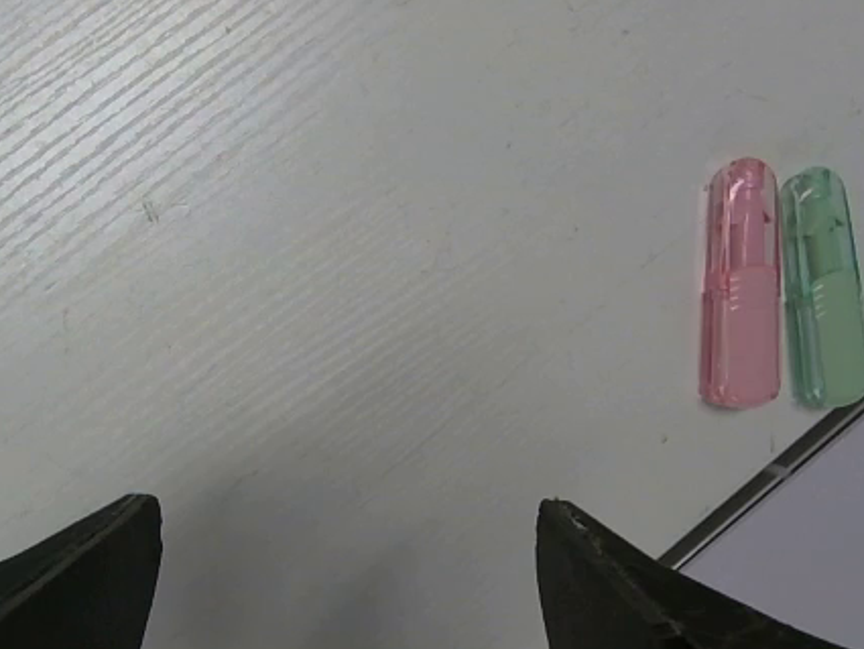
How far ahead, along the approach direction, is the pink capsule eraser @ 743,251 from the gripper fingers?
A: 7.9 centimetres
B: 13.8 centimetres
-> B: 13.8 centimetres
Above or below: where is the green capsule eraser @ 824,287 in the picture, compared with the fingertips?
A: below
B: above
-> B: above
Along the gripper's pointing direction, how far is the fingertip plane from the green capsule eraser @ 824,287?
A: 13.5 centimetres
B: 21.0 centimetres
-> A: 13.5 centimetres
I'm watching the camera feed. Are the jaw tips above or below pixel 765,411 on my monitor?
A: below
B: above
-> A: below
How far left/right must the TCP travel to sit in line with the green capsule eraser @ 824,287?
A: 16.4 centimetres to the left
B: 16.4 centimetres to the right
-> B: 16.4 centimetres to the right
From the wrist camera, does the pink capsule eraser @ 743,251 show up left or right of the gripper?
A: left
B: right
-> B: right
